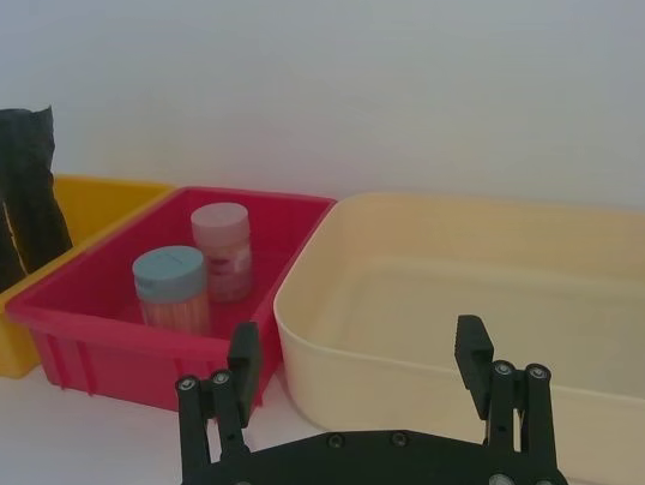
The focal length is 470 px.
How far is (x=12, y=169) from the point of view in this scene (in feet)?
1.26

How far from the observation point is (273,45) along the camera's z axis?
1.471 ft

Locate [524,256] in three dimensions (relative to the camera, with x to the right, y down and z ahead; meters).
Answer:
(0.178, 0.012, 0.411)

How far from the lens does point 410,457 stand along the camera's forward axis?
108mm

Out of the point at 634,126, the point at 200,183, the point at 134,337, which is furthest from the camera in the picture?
the point at 200,183

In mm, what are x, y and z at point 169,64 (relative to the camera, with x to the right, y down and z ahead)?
(-162, -189, 495)

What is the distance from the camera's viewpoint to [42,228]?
409 millimetres

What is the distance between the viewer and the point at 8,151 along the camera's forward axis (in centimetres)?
37.8

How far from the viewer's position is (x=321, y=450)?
0.366ft

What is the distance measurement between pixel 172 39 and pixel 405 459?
0.48m

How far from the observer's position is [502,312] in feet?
1.26

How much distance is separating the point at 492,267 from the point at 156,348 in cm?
28.9

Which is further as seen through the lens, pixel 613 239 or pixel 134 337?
pixel 613 239

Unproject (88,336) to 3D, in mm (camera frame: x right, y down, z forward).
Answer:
(-144, 58, 293)

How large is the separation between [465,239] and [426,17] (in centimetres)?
19.6

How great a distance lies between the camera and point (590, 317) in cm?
37.2

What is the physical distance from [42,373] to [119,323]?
0.348 feet

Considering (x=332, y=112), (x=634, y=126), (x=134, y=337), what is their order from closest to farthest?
(x=134, y=337)
(x=634, y=126)
(x=332, y=112)

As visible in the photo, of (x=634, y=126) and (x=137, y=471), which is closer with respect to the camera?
(x=137, y=471)

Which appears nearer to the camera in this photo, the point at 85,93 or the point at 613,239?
the point at 613,239

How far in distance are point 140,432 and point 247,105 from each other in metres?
0.32

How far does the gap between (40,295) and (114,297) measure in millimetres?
65

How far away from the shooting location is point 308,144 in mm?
484
